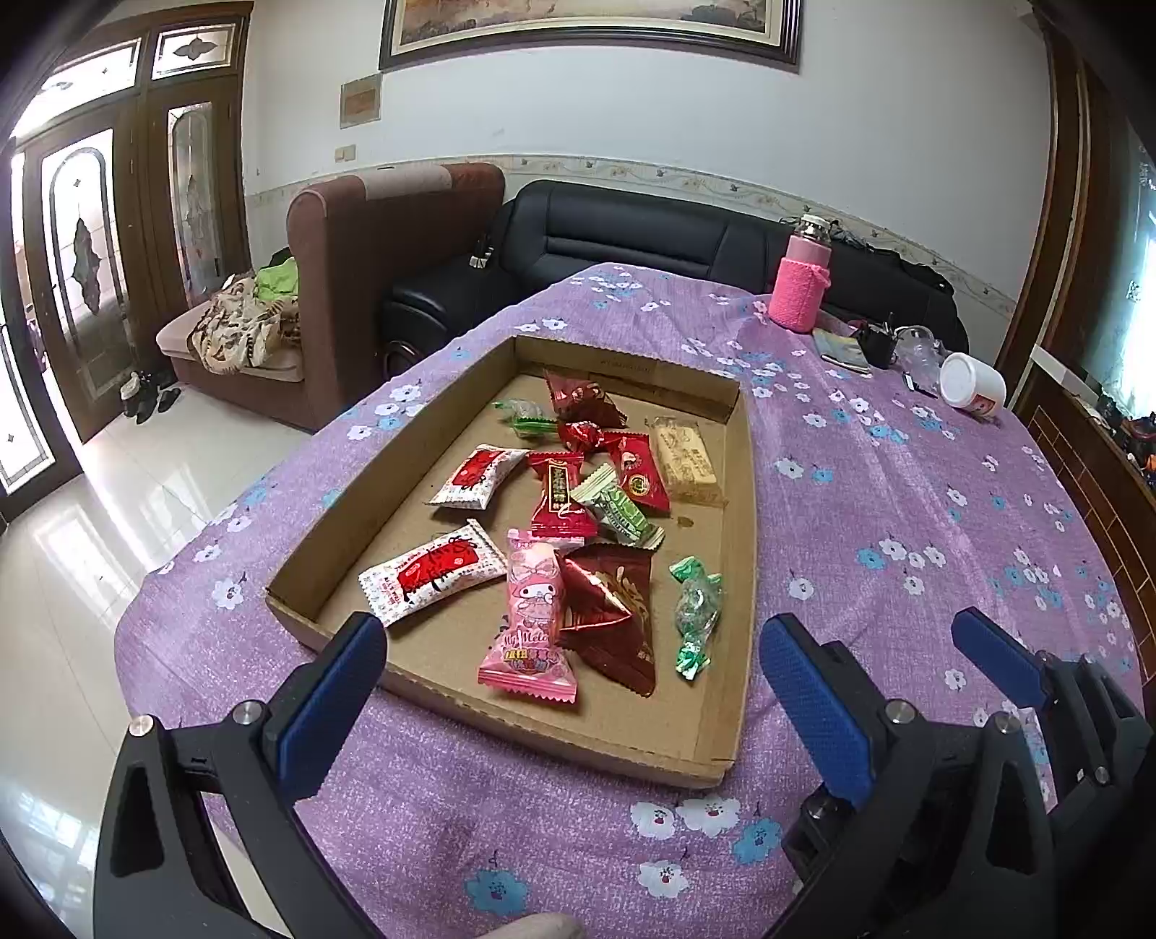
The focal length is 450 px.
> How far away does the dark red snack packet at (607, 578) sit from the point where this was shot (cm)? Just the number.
19.5
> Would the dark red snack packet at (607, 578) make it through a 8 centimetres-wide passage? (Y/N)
Y
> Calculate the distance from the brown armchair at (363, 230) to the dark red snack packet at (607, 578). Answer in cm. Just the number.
133.4
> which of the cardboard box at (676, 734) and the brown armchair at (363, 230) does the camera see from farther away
brown armchair
